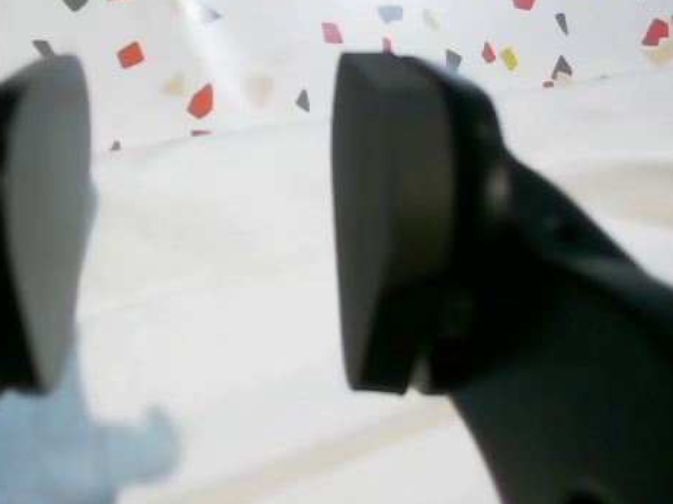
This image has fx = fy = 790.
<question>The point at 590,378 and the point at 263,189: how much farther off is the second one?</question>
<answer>~168mm</answer>
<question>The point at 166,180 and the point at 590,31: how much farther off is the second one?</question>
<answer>~83mm</answer>
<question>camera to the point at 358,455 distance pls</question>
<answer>~244mm</answer>
